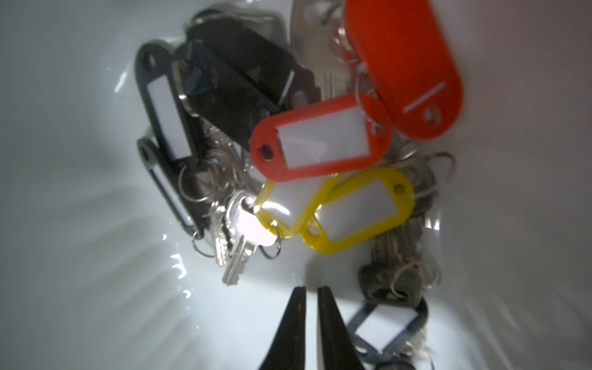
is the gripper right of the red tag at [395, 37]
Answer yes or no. no
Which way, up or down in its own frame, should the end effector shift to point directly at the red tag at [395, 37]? up
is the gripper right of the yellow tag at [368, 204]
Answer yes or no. no
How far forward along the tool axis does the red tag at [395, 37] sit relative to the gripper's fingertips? 9 mm
